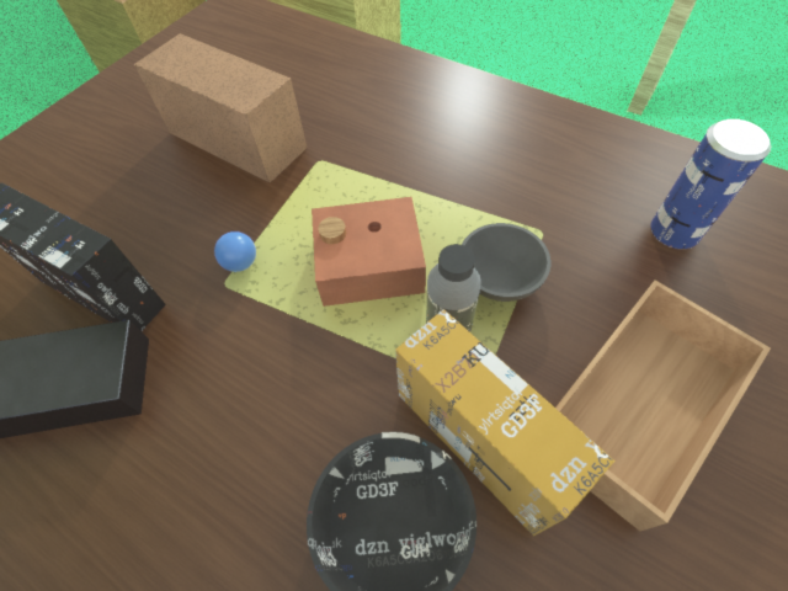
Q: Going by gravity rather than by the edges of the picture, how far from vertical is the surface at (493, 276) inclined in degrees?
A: 90 deg.
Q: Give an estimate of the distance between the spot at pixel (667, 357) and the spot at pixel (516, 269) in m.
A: 0.17 m.
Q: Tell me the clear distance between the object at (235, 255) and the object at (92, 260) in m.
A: 0.07 m.
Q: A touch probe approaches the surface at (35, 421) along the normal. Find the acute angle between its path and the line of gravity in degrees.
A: 90 deg.
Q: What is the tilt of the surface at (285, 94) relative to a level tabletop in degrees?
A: 90 deg.
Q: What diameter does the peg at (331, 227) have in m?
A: 0.03 m.
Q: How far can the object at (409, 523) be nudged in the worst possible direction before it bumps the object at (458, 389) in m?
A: 0.01 m.
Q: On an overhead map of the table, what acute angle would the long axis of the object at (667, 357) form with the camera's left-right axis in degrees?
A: 47 deg.
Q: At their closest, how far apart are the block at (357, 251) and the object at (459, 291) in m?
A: 0.02 m.
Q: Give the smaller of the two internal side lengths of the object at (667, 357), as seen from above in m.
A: 0.10 m.
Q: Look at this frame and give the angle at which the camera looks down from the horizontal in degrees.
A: 58 deg.
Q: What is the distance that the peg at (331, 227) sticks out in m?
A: 0.01 m.
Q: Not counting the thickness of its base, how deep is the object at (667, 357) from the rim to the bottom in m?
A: 0.05 m.
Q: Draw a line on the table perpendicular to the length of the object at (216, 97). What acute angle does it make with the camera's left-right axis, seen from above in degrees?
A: 53 deg.
